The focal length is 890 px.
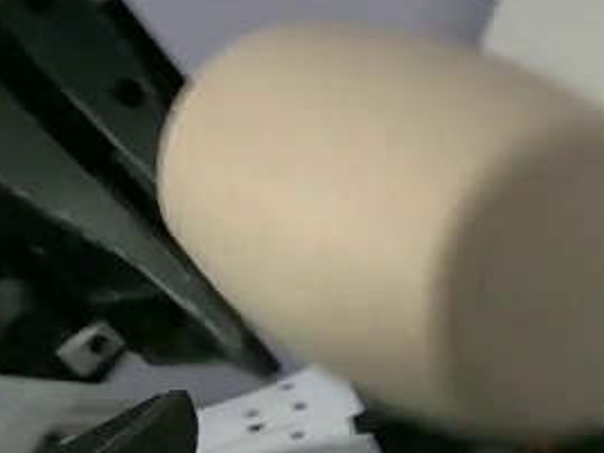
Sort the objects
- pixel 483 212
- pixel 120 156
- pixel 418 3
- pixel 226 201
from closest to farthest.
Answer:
pixel 483 212 < pixel 226 201 < pixel 120 156 < pixel 418 3

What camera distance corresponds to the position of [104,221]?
0.706 feet

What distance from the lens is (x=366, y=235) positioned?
140mm

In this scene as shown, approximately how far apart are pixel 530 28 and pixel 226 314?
21.85 inches

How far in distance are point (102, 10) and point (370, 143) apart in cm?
12.3

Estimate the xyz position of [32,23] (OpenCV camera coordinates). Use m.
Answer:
(-0.066, -0.051, 0.240)

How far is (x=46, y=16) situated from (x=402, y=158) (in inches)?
5.33

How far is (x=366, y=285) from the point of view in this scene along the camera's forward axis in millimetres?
140

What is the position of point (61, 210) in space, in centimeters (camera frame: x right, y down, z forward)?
(-5.4, -0.3, 21.8)

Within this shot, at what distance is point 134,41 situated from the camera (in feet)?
0.795

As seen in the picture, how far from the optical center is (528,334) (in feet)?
0.438

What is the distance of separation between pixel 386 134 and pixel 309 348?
0.141ft

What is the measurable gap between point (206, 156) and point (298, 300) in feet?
0.135

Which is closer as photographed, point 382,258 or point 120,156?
point 382,258

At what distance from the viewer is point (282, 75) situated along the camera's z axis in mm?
181

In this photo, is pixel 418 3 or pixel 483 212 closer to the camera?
pixel 483 212

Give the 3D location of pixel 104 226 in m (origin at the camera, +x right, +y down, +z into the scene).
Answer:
(-0.044, 0.000, 0.214)

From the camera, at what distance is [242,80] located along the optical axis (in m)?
0.188

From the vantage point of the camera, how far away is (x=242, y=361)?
0.663 ft

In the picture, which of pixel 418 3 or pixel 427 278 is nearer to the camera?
pixel 427 278

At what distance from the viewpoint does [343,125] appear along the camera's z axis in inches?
6.09

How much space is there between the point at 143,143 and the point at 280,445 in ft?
1.129

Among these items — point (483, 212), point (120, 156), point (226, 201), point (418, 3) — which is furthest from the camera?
point (418, 3)
